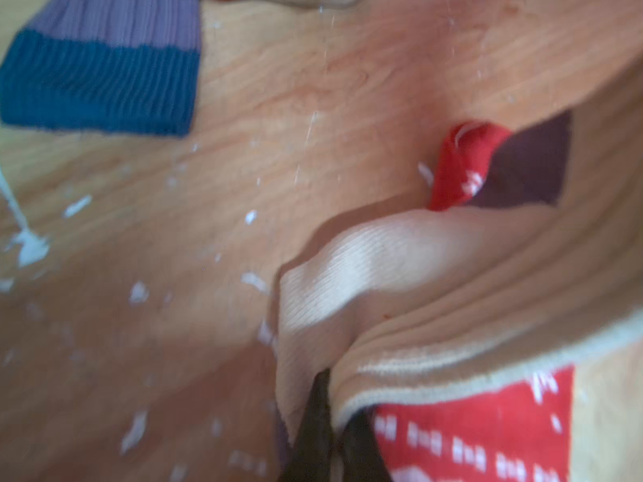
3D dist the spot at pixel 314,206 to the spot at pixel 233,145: 5 cm
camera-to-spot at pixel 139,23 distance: 12 cm
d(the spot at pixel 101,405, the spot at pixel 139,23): 15 cm
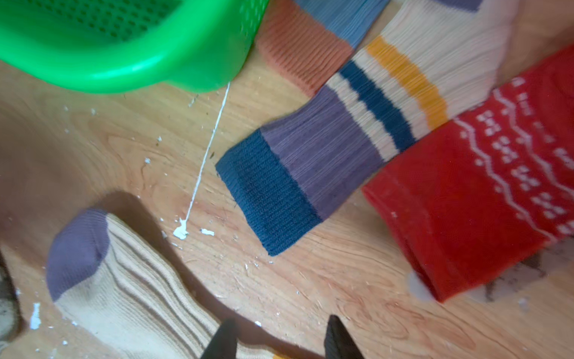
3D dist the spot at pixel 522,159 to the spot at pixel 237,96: 18 cm
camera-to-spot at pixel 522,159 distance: 15 cm
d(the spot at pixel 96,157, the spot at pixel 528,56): 32 cm
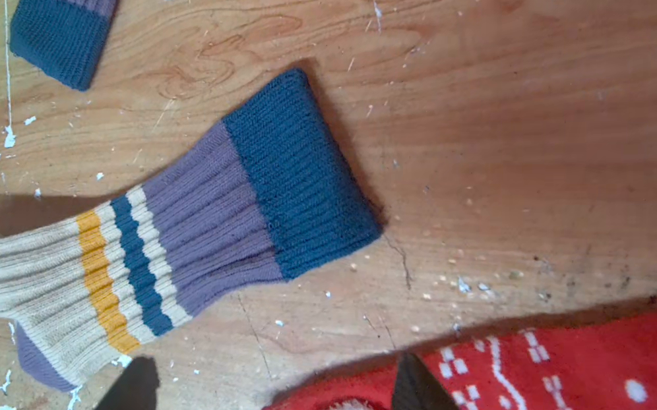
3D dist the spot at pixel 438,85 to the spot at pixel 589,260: 7 cm
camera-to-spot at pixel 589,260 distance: 16 cm
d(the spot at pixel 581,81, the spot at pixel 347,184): 9 cm
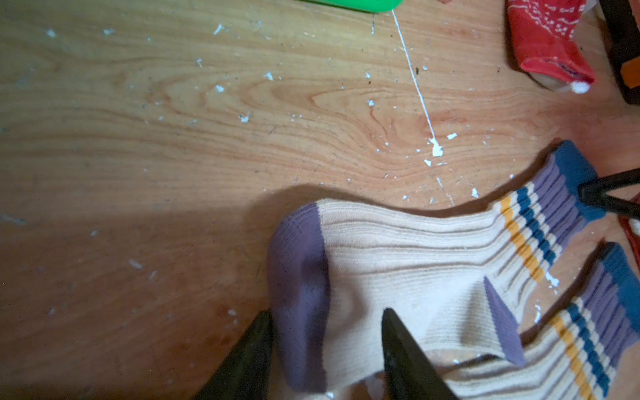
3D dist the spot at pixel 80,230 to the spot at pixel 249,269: 6 cm
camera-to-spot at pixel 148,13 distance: 10 cm
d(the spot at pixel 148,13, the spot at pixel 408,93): 15 cm
